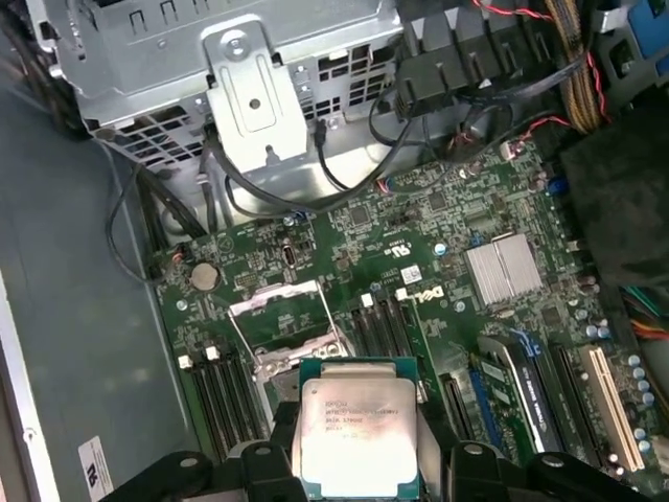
The spot at pixel [475, 271] and the green motherboard seen at [450, 209] are fifty millimetres apart.
Of the spot at pixel [42, 71] and the green motherboard seen at [450, 209], the shallower in depth is the spot at pixel [42, 71].
Along the camera's viewing axis, the cpu cover seen at [301, 289] is three hundred six millimetres out.
The camera sees the spot at pixel [549, 254] at a depth of three hundred four millimetres.
Of the spot at pixel [388, 370] and the spot at pixel [539, 149], the camera is closer to the spot at pixel [388, 370].
